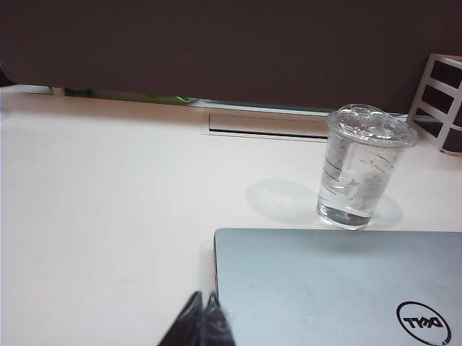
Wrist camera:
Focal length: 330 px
Measured along the approach axis, the fingertips are short of the laptop seen at [332, 288] by 13.2 centimeters.
